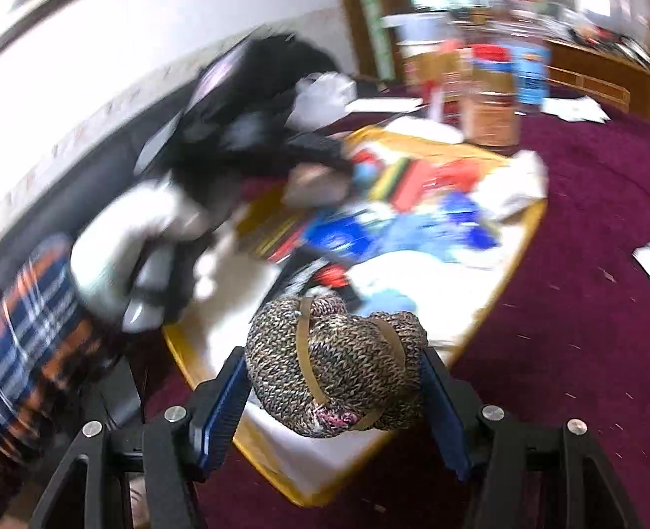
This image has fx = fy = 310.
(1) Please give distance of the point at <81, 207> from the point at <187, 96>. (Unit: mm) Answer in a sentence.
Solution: distance from the point at <81, 207> to the point at <187, 96> is roughly 606 mm
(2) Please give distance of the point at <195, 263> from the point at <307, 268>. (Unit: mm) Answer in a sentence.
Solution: distance from the point at <195, 263> to the point at <307, 268> is roughly 77 mm
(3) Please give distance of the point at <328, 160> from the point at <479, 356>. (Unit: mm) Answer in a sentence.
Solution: distance from the point at <328, 160> to the point at <479, 356> is roughly 168 mm
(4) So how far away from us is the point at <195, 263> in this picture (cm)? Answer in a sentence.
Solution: The camera is separated from the point at <195, 263> by 19 cm.
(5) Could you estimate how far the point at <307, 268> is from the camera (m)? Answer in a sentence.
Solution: In this image, the depth of the point at <307, 268> is roughly 0.21 m.
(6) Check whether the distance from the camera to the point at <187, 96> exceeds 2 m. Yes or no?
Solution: No
